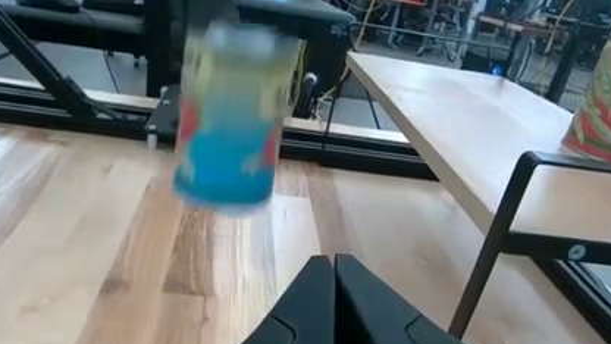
1. I need to know: is point column 11, row 41 nearer the camera than point column 175, row 330 is?
No
2. how much deeper in the frame is point column 385, row 210 than point column 576, row 225
12.5 in
3. Need to know the nearer one: point column 160, row 343 or point column 597, row 235.
Point column 597, row 235
4. Point column 34, row 309 closer than 20 in to the lens?
Yes
5. Any idea how far point column 11, row 41 is from point column 175, row 330?
16.7 in
6. In three-dimensional space, how far apart are point column 597, row 235 and point column 34, row 309?
13.1 in
7. Please estimate how far point column 385, row 210 lies from point column 576, row 225.
12.6 in
